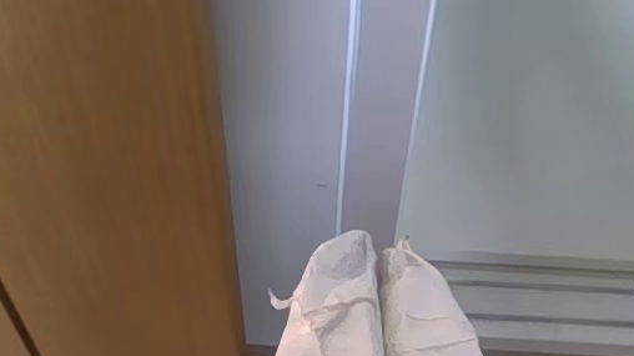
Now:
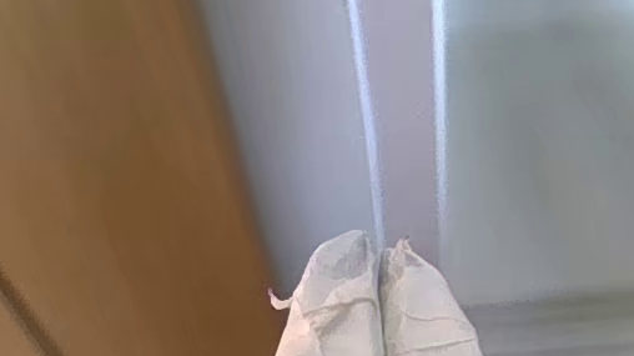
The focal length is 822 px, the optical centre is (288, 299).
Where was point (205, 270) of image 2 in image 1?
[152, 145]
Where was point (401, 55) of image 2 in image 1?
out of view
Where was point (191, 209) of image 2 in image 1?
[147, 64]
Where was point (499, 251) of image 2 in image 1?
[456, 206]
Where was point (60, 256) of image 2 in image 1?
out of view
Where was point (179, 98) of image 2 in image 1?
out of view
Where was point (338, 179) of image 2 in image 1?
[311, 79]
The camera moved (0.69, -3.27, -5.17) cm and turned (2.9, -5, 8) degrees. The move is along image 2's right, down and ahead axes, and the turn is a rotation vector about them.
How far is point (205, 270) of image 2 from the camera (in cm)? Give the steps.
Same point in image 1: (152, 145)
Lens distortion: small
Without the rotation = (152, 145) rotated by (-2.9, 5, -8) degrees = (209, 204)
Disparity in y = 204 - 270 = -66 px
Pixels from centre = 204 - 299 = -95 px
Depth = (focal length * move down - pixels from centre * move ahead) / disparity = (822 * (-3.27) - (-95) * (-5.17)) / (-66) = (-2687.94 - 491.15) / (-66) = -3179.09 / (-66) = 48.2 cm
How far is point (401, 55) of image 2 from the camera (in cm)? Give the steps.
Same point in image 1: out of view, so can't triangulate
Depth: about 51.9 cm
